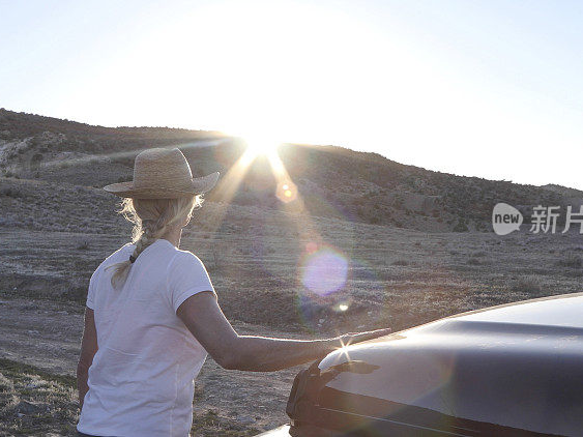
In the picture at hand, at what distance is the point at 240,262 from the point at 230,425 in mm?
13760

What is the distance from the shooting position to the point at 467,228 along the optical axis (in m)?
54.0

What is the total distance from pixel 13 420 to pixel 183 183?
4.54 meters

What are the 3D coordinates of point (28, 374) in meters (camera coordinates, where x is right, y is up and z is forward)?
(-3.06, -1.82, 7.87)

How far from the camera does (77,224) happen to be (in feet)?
101

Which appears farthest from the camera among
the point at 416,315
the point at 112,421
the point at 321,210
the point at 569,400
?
the point at 321,210

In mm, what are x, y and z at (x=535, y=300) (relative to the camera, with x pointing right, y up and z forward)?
(912, -307, 2475)

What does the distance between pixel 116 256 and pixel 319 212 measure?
162ft

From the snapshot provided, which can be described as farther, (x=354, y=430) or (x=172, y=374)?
(x=172, y=374)

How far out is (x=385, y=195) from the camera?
63209mm

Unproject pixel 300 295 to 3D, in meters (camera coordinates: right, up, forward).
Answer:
(0.19, -1.54, 13.39)

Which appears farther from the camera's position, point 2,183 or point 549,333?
point 2,183

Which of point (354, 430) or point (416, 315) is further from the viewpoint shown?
point (416, 315)

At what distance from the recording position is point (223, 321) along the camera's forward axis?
215cm

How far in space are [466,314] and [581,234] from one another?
3728 cm

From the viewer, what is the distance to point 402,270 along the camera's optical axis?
18.2 metres

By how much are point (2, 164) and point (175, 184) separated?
55.9 meters

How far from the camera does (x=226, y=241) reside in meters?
26.7

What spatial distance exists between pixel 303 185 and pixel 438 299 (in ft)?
160

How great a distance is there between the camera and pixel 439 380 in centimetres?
163

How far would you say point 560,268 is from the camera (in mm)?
19316

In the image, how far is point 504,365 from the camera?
5.16 feet

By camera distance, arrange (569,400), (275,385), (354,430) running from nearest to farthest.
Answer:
(569,400), (354,430), (275,385)
